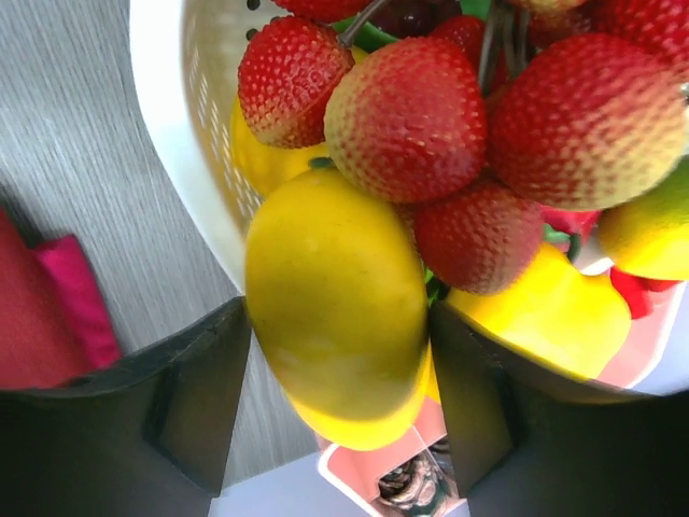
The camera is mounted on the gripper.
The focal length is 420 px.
the yellow mango distance to camera = 0.111 meters
width of the yellow mango = 0.053 meters
the white basket depth from viewpoint = 0.108 meters
